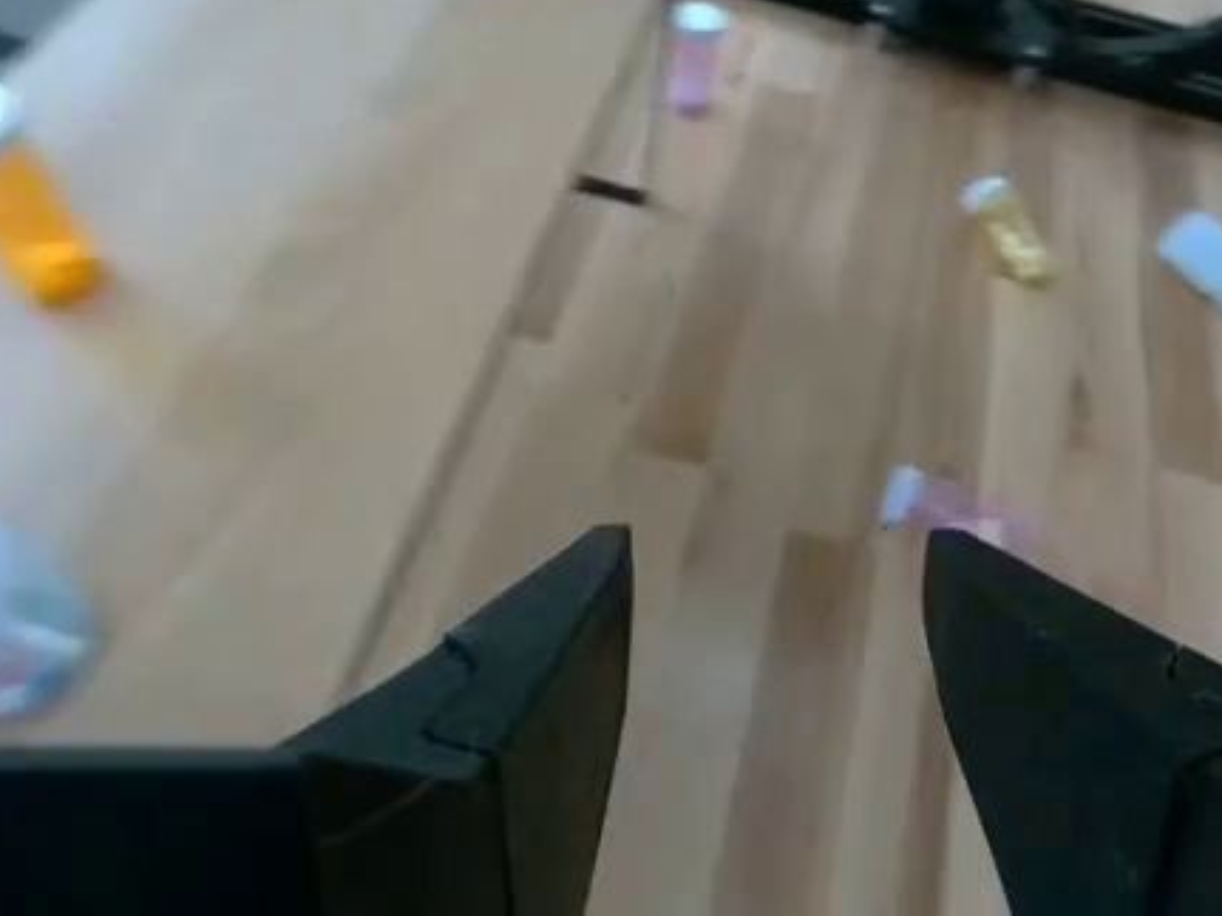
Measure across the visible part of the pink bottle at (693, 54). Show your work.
Actual span ~ 6.8 cm
Endpoints: (681, 111), (704, 3)
Span in the image = sqrt((704 - 681)**2 + (111 - 3)**2) = 110 px
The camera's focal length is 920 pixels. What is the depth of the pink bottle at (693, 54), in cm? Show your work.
Distance = focal length * actual span / span in the image = 920 * 6.8 / 110 = 56.9 cm
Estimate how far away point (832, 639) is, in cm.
40.3
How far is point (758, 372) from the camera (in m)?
0.473
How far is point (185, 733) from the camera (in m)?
0.213
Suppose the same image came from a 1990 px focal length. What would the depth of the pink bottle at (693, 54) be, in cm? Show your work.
Distance = focal length * actual span / span in the image = 1990 * 6.8 / 110 = 123.0 cm
